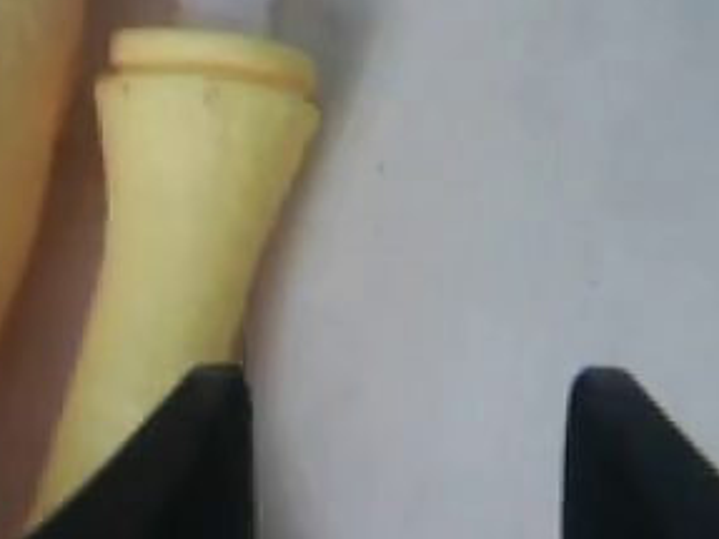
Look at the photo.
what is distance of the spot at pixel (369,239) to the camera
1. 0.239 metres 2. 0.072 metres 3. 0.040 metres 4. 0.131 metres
1
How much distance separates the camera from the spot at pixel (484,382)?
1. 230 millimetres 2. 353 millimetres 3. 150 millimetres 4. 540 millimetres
1
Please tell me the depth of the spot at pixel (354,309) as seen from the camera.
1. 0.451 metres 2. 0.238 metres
2
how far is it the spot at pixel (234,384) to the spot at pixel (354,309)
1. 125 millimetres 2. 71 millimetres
1
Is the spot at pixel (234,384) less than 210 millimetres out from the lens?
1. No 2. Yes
2
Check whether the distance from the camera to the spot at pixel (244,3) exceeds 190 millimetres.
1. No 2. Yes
2
